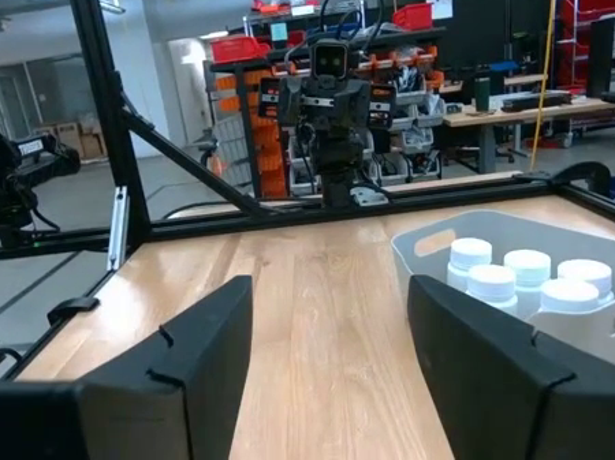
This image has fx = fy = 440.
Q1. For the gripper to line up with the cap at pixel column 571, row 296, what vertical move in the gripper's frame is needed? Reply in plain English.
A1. Measured in the wrist cam image, the cap at pixel column 571, row 296's vertical distance from the end effector's aim line is 10.9 centimeters down.

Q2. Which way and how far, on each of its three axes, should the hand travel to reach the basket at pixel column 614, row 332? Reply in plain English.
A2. Along the gripper's own axes, the basket at pixel column 614, row 332 is offset from the fingertips by 22.8 centimeters to the right, 13.5 centimeters down and 17.3 centimeters forward.

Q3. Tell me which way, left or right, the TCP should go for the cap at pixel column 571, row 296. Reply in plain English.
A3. The cap at pixel column 571, row 296 lies to the gripper's right.

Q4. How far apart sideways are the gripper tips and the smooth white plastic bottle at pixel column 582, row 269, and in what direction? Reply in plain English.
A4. The horizontal offset in the image from the tool tip to the smooth white plastic bottle at pixel column 582, row 269 is 22.4 centimeters to the right.

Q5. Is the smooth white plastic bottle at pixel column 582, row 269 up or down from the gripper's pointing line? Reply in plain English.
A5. In the gripper's frame, pointing straight at the smooth white plastic bottle at pixel column 582, row 269 requires the gripper to move down.

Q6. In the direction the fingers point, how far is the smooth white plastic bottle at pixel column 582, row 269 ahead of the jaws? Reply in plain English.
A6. Moving straight along its axis, the tool tip reaches the level of the smooth white plastic bottle at pixel column 582, row 269 after 21.5 centimeters.

